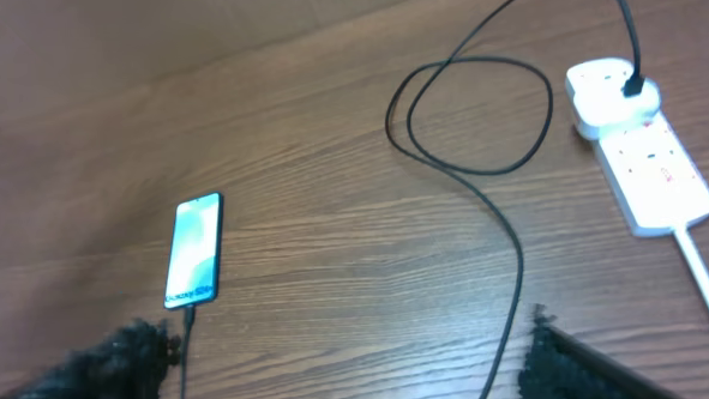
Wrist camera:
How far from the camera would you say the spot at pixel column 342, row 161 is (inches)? 20.6
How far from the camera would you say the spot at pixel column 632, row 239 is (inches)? 14.5
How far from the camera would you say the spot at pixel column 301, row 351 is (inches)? 16.3
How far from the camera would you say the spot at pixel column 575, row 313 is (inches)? 13.9
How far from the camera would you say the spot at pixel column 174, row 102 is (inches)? 28.3
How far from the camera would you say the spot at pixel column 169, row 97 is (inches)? 28.8
